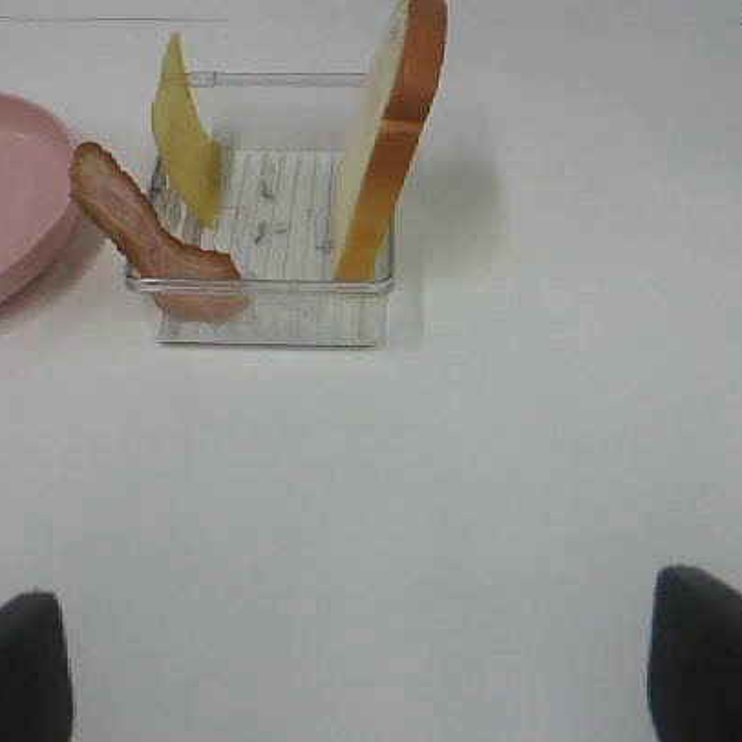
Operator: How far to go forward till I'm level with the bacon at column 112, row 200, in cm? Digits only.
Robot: 34
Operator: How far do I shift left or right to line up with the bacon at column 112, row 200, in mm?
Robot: 104 left
